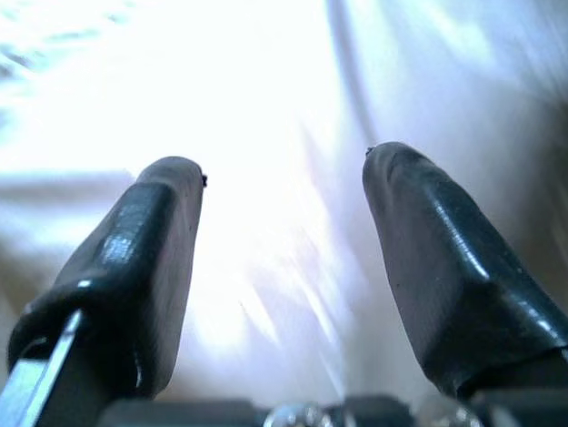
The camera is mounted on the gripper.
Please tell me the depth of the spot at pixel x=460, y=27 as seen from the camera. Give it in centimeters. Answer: roughly 22.8 cm
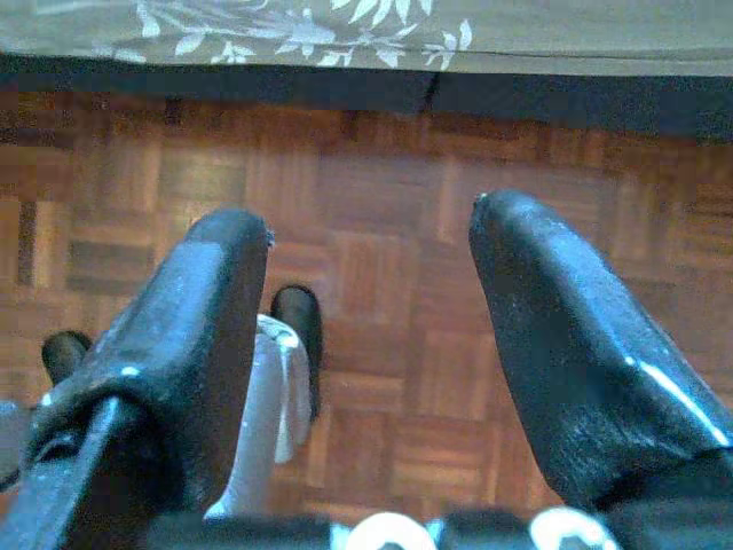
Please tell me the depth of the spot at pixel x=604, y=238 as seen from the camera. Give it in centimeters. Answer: roughly 68.4 cm
